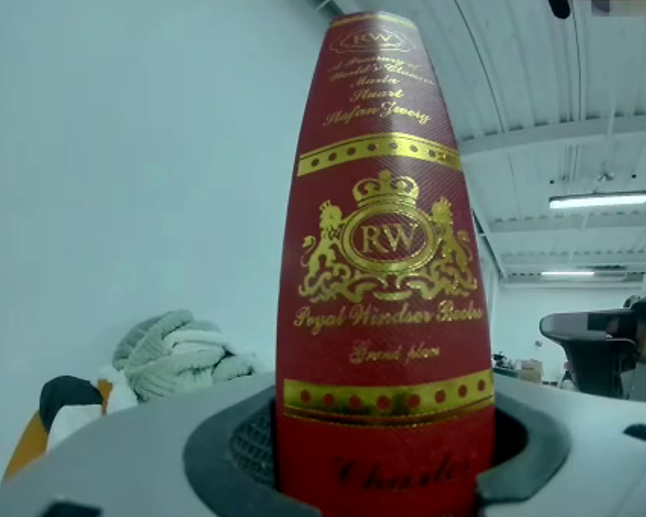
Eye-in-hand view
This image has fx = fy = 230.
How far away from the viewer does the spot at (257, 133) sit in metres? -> 0.899 metres
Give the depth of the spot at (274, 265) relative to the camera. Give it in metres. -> 0.947 metres
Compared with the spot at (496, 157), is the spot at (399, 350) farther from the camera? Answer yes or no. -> No
